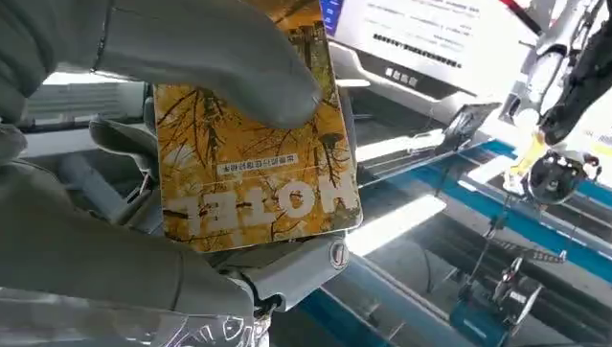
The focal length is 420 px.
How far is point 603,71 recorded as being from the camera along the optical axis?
1.582 m

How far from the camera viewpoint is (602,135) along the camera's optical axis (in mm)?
1608

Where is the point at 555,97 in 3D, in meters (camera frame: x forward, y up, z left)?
(1.706, 0.320, -1.049)

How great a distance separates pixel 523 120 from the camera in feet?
5.570

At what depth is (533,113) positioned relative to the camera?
1.666 metres

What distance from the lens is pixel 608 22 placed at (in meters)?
1.557

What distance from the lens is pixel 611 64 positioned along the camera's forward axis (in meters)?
1.565

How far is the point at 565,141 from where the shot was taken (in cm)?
165.9

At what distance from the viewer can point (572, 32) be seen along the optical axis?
60.78 inches

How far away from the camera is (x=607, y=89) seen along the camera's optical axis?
153.0cm
